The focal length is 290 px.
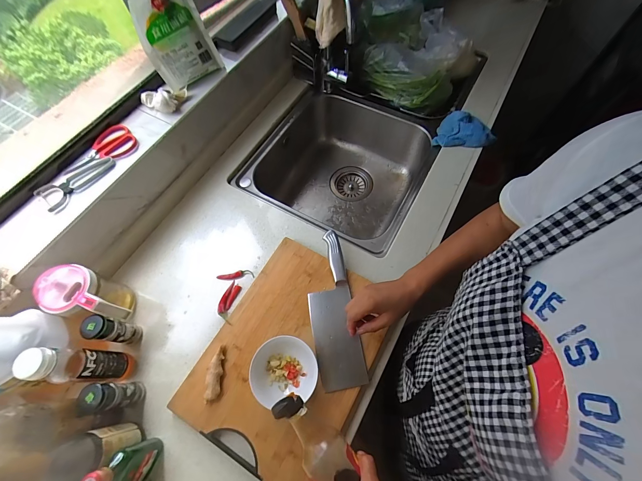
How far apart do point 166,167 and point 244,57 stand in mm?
354

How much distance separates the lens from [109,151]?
1.908ft

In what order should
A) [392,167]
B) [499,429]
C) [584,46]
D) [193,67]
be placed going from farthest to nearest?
1. [584,46]
2. [392,167]
3. [193,67]
4. [499,429]

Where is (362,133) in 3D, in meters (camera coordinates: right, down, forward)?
(0.137, -0.357, 0.969)

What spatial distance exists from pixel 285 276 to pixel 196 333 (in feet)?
0.678

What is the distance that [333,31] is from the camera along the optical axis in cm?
63.7

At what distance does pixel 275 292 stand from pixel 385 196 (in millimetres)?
522

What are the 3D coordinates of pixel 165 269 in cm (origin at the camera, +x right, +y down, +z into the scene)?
(-33.7, 6.4, 63.1)

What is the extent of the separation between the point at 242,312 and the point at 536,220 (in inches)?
19.18

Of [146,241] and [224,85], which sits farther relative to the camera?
[224,85]

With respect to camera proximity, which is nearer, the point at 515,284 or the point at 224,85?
the point at 515,284

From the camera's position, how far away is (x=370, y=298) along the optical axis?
1.508 ft

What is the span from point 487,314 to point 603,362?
0.088 metres

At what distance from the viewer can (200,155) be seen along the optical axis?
72.3cm

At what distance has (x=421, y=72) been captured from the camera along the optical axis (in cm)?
83.2

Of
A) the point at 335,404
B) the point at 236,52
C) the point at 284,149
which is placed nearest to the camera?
the point at 335,404

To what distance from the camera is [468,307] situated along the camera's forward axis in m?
0.293

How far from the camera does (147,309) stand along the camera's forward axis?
0.595m

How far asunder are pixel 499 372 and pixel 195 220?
0.641 m

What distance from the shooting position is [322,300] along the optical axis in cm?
56.2

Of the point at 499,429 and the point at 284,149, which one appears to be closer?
the point at 499,429

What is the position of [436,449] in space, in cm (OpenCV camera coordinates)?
(16.0, 28.8, 40.0)

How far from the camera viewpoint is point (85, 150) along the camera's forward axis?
588 mm
